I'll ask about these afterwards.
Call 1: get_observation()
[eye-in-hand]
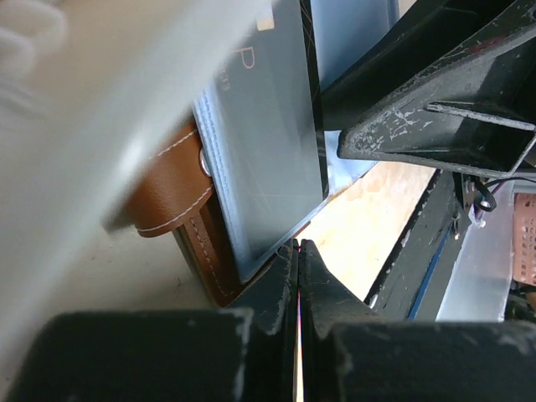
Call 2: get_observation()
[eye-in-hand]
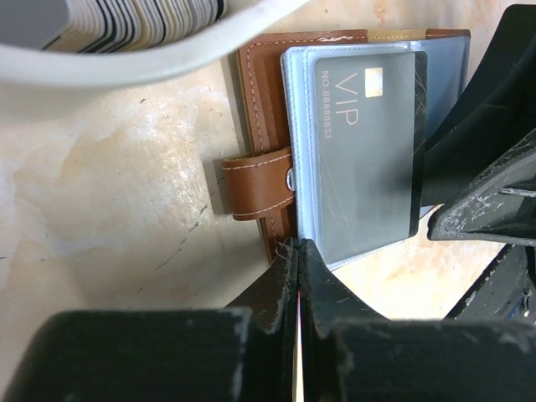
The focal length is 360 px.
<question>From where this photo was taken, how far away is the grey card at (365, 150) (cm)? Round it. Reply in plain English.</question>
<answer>About 15cm from the camera.</answer>
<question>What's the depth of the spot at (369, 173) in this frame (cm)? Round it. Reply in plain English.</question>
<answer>Roughly 15cm.</answer>
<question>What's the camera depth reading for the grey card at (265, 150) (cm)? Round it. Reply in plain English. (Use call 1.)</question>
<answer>Estimated at 13cm.</answer>
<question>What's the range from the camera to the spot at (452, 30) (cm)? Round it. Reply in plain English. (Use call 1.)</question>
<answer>I'd estimate 14cm.</answer>
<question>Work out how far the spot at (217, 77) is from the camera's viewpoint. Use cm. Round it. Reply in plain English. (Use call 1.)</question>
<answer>Estimated at 11cm.</answer>
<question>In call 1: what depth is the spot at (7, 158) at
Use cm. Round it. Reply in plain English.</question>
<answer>Somewhere near 8cm.</answer>
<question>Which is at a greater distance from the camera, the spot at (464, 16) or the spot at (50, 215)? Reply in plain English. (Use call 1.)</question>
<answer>The spot at (464, 16), by depth.</answer>
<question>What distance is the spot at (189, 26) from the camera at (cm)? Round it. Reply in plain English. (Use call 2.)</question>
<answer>That's 7cm.</answer>
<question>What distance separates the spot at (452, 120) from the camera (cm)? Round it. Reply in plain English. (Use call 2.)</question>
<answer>Roughly 17cm from the viewpoint.</answer>
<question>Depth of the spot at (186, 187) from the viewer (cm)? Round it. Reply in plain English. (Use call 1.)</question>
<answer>About 11cm from the camera.</answer>
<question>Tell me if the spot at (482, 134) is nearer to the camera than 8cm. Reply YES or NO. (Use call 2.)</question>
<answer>NO</answer>
